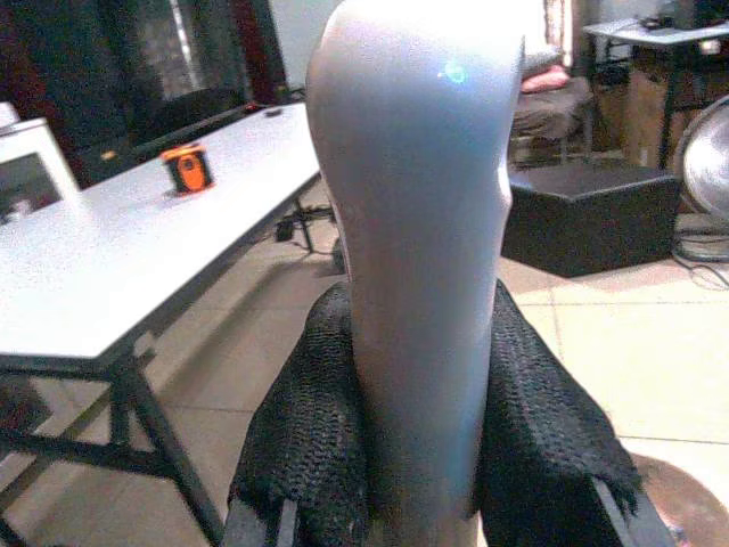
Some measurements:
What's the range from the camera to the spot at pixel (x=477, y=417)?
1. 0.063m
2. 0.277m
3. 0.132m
1
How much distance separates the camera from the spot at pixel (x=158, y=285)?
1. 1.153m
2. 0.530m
2
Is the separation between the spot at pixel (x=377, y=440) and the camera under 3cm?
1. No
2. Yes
1
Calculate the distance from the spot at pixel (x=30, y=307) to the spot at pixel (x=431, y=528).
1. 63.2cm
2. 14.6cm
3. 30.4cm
1
